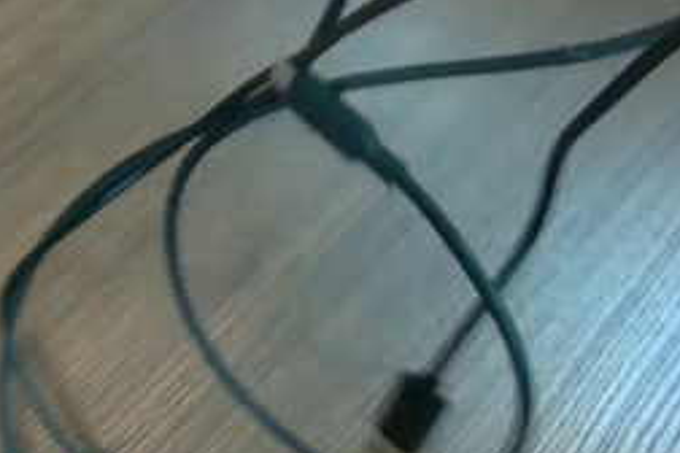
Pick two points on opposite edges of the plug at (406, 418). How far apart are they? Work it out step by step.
Real size ≈ 3.2 cm
Opposite edges: (392, 443), (433, 376)
Size in the image = √((433 − 392)² + (443 − 376)²) = 79 px
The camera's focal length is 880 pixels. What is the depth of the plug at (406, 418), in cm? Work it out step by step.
Distance from the camera = focal length × real size / size in the image = 880 × 3.2 / 79 = 35.6 cm
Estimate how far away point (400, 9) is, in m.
0.386
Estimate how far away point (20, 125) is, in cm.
31.4
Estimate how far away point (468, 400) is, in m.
0.370
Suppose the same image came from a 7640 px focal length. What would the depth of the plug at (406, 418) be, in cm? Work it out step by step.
Distance from the camera = focal length × real size / size in the image = 7640 × 3.2 / 79 = 309.5 cm
